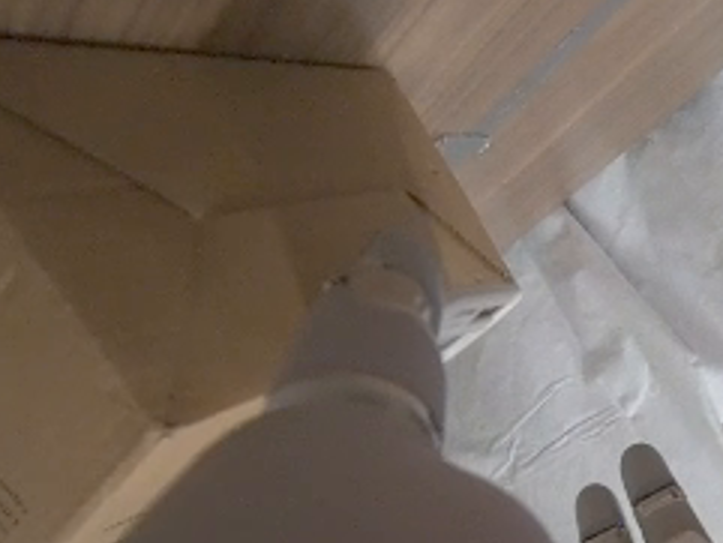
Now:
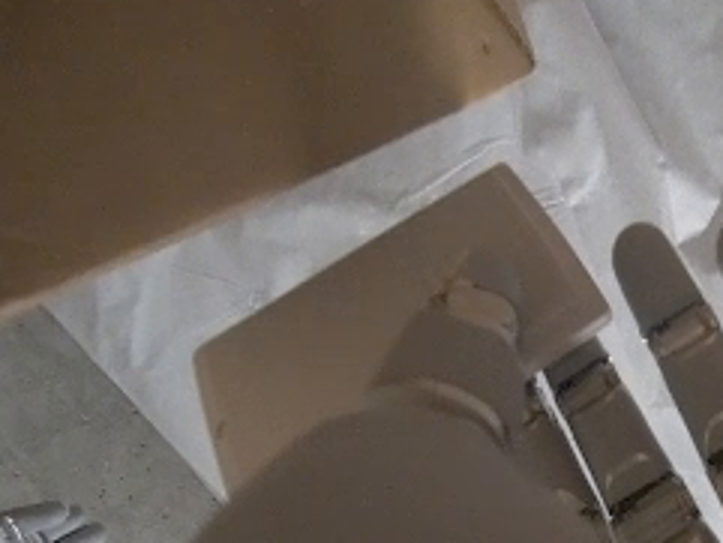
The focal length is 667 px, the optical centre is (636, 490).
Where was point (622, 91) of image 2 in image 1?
[653, 315]
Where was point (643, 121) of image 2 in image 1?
[674, 333]
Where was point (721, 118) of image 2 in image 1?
out of view
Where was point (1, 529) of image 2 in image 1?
out of view
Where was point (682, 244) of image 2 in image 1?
out of view
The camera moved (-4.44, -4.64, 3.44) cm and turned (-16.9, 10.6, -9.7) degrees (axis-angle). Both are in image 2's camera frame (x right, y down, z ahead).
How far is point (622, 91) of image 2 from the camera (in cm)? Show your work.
Match in image 1: (653, 315)
Lens distortion: small, but non-square pixels can throw off triangulation
Estimated depth ≈ 53.9 cm
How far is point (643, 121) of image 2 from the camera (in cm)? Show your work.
Match in image 1: (674, 333)
Lens distortion: small, but non-square pixels can throw off triangulation
Estimated depth ≈ 54.8 cm
